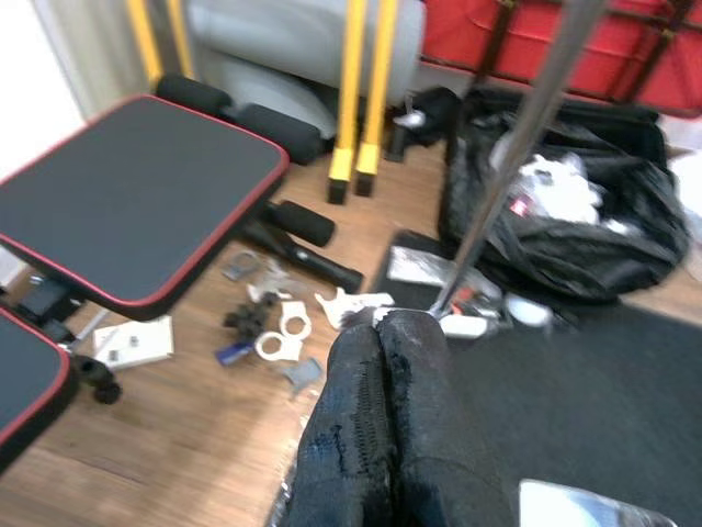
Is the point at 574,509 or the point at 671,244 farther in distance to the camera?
the point at 671,244

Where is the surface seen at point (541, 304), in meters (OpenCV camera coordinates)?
(0.396, 0.090, 0.926)

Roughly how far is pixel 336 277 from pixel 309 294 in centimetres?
6.9

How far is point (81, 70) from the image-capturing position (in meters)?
1.006

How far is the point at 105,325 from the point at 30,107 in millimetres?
438

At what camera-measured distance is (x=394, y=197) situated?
1.172m

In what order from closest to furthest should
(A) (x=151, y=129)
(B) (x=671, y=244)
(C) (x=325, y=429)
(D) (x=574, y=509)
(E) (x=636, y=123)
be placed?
1. (C) (x=325, y=429)
2. (A) (x=151, y=129)
3. (D) (x=574, y=509)
4. (B) (x=671, y=244)
5. (E) (x=636, y=123)

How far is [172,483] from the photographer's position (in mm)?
712

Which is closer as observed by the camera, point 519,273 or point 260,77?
point 519,273

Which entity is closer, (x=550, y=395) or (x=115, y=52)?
(x=550, y=395)

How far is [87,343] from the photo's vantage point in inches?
32.83

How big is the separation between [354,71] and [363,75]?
0.062 metres

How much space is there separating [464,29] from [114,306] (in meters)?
1.106

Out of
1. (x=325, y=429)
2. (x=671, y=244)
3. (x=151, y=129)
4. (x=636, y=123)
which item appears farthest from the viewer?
(x=636, y=123)

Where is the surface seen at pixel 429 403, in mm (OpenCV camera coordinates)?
(12, 22, 67)

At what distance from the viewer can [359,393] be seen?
71 mm

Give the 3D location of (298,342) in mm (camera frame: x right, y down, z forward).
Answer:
(-105, 160, 882)

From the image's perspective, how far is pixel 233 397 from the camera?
0.807 m

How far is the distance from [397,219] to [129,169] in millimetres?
706

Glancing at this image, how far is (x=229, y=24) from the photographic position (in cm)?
99.0

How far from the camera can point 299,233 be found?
2.620 ft

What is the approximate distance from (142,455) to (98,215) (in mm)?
458

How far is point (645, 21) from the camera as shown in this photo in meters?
1.036
